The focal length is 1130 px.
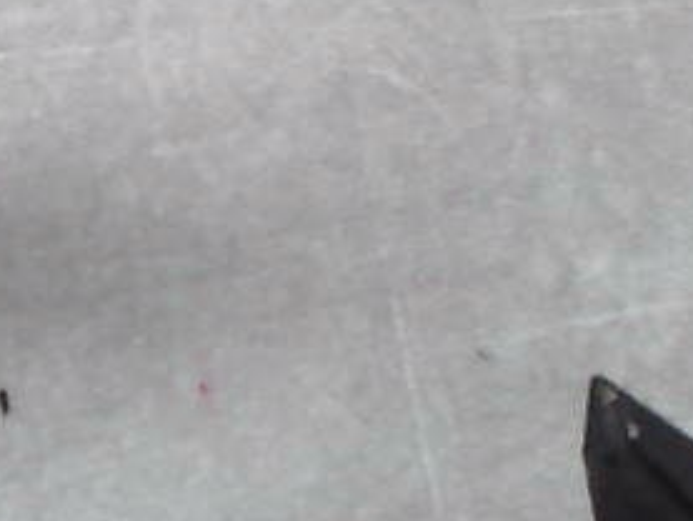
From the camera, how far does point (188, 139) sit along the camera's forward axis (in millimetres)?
266

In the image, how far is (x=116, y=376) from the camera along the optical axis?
0.252 m

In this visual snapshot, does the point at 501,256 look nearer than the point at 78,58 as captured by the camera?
No

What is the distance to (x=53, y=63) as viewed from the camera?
25.8 cm

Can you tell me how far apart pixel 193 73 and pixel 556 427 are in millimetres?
123

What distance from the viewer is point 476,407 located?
0.915 feet

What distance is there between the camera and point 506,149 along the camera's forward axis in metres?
0.293

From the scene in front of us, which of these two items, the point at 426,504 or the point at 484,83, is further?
the point at 484,83

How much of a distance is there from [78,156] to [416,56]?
0.298ft

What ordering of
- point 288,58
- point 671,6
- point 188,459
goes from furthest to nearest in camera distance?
point 671,6 → point 288,58 → point 188,459

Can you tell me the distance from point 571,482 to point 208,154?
0.117 m

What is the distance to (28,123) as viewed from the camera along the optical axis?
0.254m

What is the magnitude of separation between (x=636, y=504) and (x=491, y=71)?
0.198 meters

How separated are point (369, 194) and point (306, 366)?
1.77 inches

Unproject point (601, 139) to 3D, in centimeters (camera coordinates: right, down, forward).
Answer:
(6.7, -3.2, 30.3)

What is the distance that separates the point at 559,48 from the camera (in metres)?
0.304

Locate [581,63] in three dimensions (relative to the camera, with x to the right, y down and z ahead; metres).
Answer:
(0.063, -0.053, 0.305)

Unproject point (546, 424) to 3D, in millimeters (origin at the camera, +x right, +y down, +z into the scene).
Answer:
(48, 39, 284)

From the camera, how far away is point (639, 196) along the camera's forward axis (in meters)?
0.304

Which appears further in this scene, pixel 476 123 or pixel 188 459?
pixel 476 123

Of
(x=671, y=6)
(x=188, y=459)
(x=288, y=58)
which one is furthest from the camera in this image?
(x=671, y=6)

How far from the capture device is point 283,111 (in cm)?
27.5

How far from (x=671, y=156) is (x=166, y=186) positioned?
0.138 m
